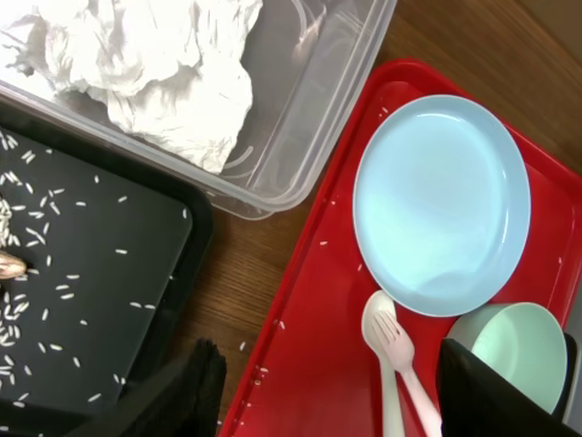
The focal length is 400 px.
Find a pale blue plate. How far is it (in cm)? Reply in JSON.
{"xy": [441, 188], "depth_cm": 34.7}
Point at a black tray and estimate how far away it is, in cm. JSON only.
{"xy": [155, 225], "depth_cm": 25.9}
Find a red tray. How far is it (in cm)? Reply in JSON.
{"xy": [309, 389], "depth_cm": 30.3}
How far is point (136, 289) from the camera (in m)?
0.256
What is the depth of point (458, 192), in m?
0.355
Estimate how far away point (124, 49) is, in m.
0.224
